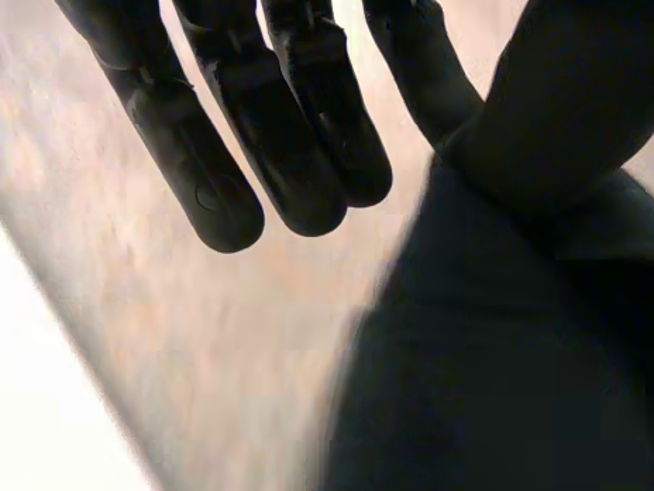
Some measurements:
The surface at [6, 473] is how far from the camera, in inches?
19.9 in.

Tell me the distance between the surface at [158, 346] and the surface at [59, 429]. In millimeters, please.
114 mm.

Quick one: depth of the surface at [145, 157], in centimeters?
64.5 cm.

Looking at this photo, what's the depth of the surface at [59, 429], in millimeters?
546 mm.

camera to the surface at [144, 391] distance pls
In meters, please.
0.567 m.

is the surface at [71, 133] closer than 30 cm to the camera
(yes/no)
No.

